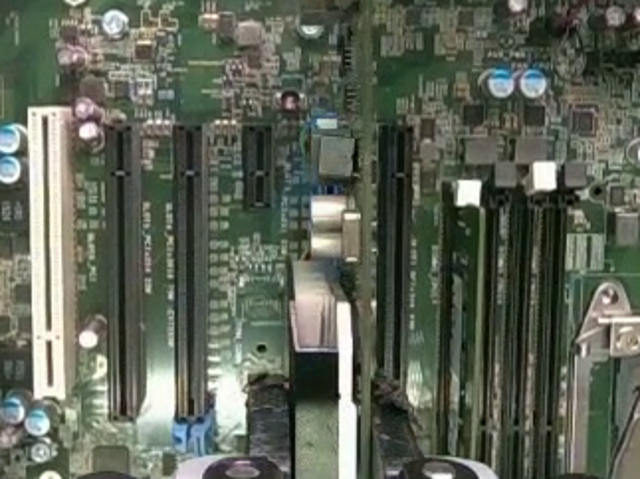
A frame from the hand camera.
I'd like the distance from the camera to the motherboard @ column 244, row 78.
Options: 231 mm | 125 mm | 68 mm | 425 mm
231 mm
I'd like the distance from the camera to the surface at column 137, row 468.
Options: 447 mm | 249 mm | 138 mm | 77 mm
249 mm
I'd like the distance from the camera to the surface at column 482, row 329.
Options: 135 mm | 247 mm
247 mm
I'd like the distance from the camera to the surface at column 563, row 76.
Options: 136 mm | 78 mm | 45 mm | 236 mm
236 mm
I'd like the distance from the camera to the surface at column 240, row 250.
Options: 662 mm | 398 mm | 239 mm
239 mm
